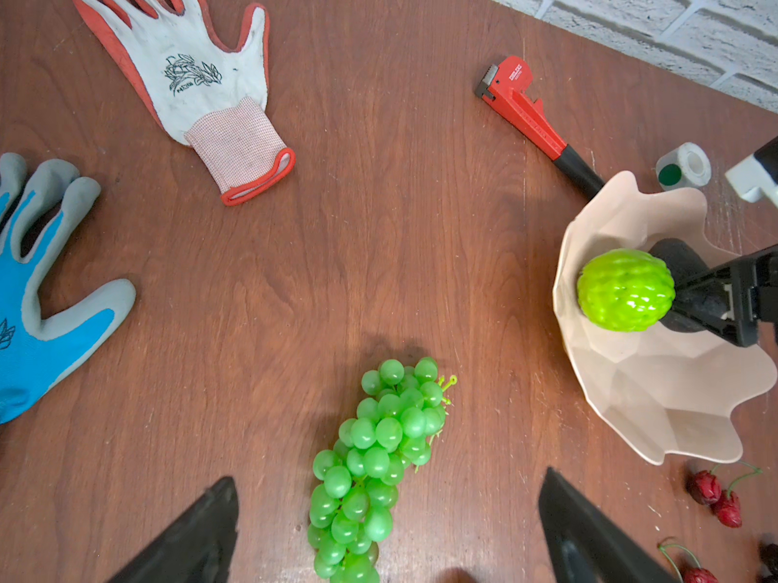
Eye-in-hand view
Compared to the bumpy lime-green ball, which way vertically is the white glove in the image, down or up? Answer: Up
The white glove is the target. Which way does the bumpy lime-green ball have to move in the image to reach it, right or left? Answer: Left
